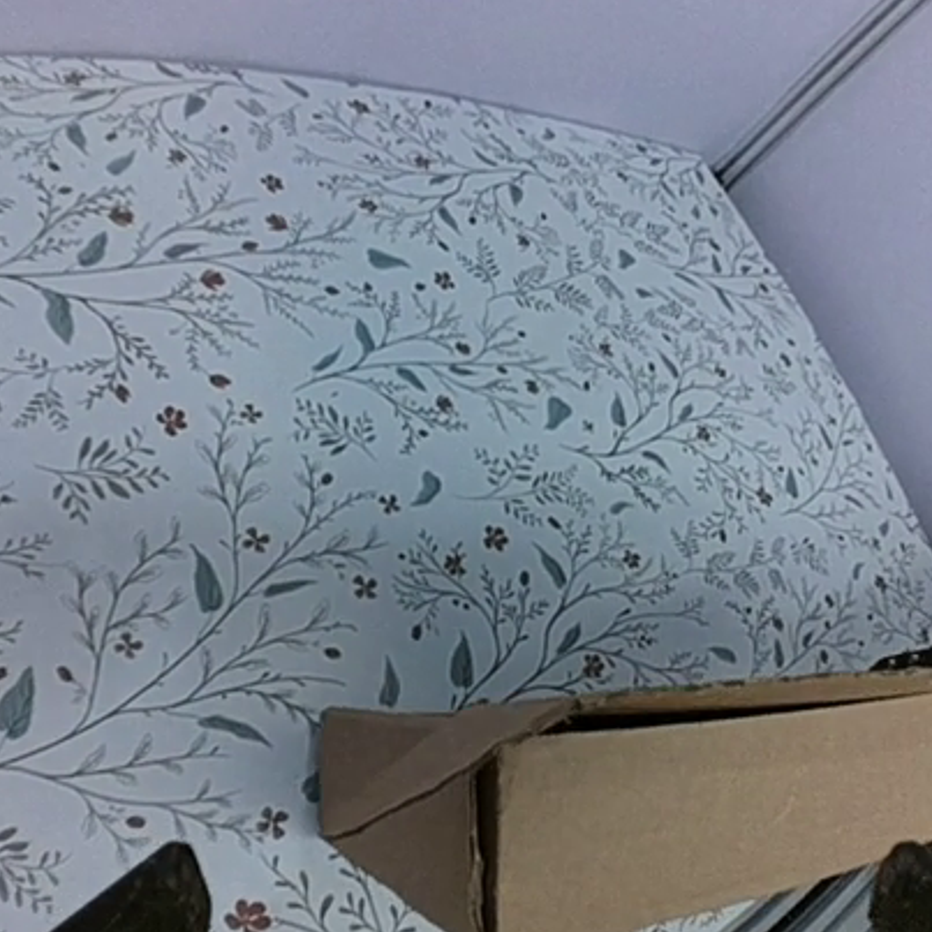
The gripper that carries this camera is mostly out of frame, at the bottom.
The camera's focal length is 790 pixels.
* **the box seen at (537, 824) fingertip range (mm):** 98
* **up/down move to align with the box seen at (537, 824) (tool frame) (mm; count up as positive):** -66
